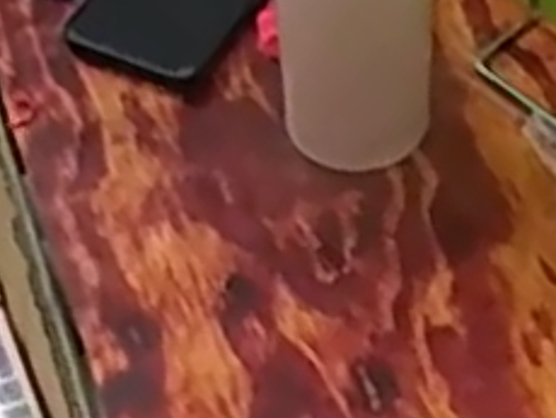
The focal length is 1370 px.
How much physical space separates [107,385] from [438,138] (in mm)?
193

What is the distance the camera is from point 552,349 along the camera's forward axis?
0.573 metres

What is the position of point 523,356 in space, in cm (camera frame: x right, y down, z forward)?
(10.4, 6.2, 57.2)

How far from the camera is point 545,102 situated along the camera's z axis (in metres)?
0.652

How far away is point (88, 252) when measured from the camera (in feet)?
2.044

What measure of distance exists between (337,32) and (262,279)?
11.2 cm

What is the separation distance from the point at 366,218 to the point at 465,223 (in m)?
0.045

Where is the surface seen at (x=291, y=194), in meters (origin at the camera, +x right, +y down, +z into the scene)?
(0.006, -0.007, 0.633)

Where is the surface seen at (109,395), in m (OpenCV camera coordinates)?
(-0.070, 0.078, 0.578)

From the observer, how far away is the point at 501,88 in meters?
0.658

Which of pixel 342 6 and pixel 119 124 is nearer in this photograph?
pixel 342 6

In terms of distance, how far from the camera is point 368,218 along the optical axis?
2.040 ft

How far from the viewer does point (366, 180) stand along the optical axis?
0.636m

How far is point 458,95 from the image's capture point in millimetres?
656

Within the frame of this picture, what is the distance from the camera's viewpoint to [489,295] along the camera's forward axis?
0.591 metres

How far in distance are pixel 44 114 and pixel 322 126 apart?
5.65 inches

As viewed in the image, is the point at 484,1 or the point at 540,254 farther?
the point at 484,1

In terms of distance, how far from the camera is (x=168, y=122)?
0.665 meters

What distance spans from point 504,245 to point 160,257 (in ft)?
0.505

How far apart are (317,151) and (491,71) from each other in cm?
10.0
